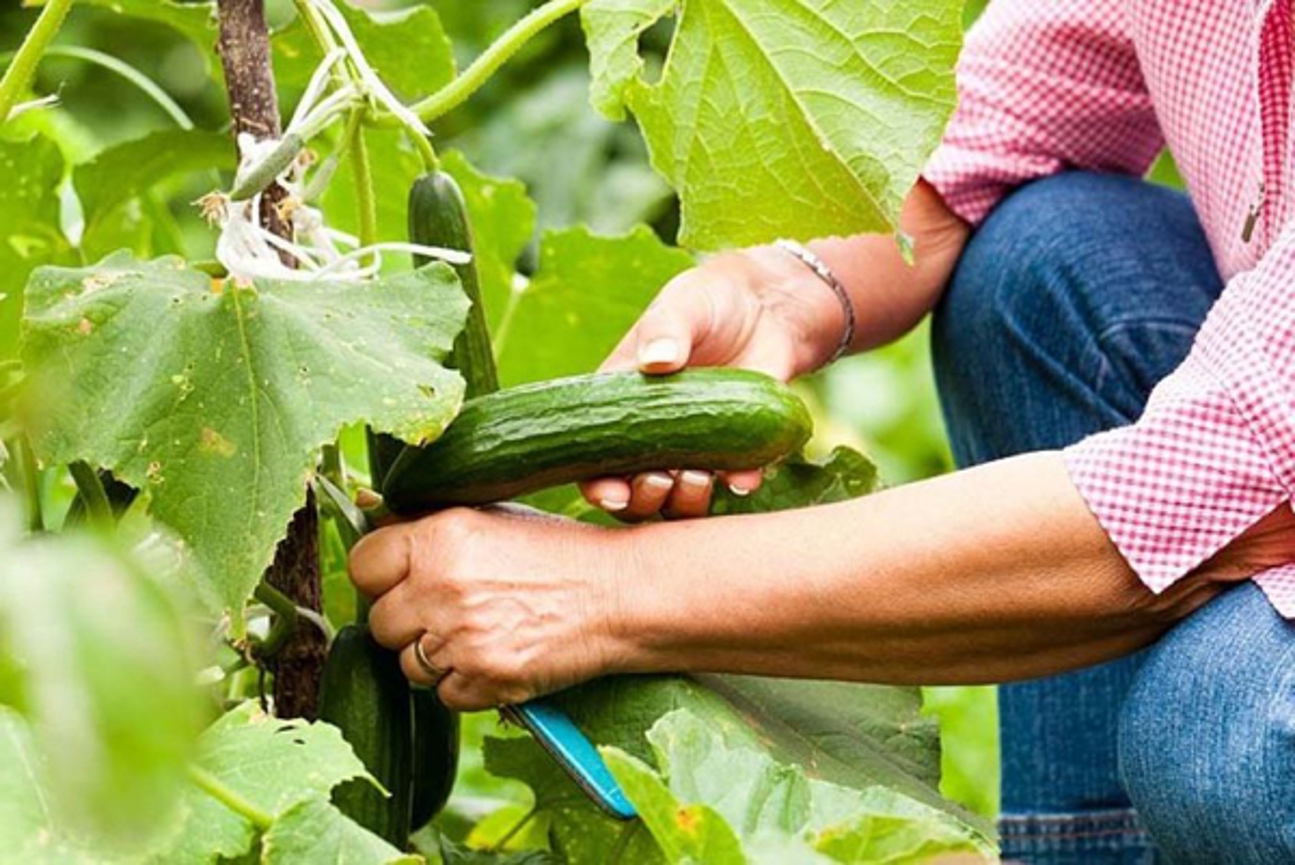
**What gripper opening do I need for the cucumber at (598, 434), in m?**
0.036 m.

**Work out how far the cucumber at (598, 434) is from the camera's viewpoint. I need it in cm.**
115.2 cm.

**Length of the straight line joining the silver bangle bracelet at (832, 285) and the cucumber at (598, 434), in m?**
0.279 m.

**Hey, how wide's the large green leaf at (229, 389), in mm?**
144 mm.

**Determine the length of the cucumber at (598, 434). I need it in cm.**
15.7 cm.

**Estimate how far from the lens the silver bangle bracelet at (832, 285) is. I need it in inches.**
55.2 in.

